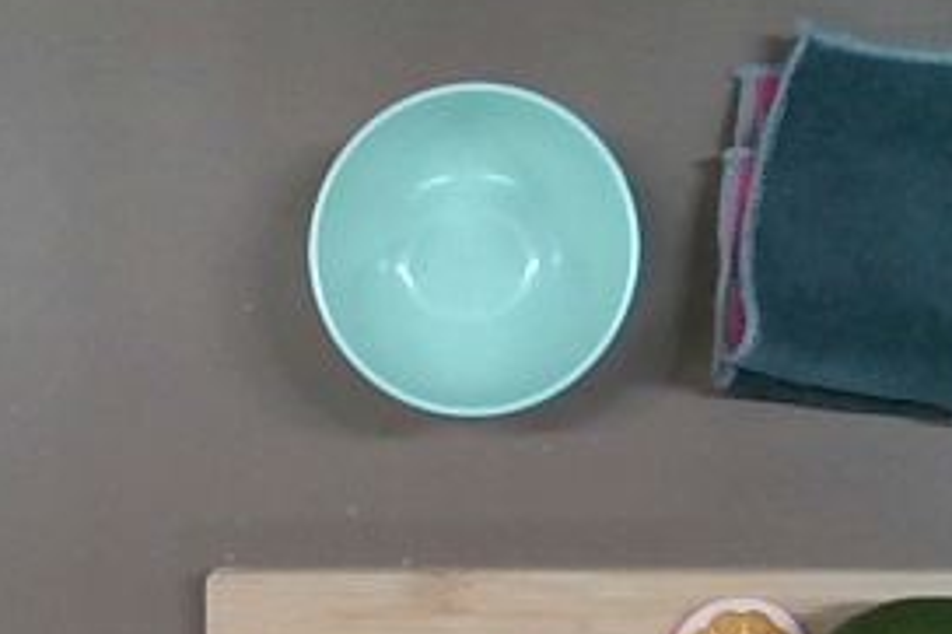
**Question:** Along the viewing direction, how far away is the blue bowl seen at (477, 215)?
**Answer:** Around 53.8 centimeters.

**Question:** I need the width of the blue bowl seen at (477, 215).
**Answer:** Around 12.3 centimeters.

